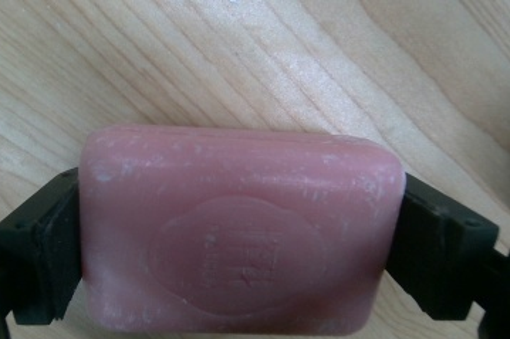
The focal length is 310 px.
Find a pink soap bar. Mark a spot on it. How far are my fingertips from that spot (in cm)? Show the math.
Where the fingertips would meet: at (235, 187), depth ~ 11.2 cm
Pink soap bar: at (239, 217), depth ~ 6.4 cm
Forward = object depth - fingertip depth = 6.4 - 11.2 = -4.8 cm
Right of the fingertips ~ -0.3 cm
Down from the fingertips ~ 0.3 cm
Total distance = sqrt(forward**2 + right**2 + down**2) = sqrt((-4.8)**2 + (-0.3)**2 + 0.3**2) = 4.8 cm
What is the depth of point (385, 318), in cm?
11.0
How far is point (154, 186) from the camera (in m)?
0.062
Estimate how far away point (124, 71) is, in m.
0.093
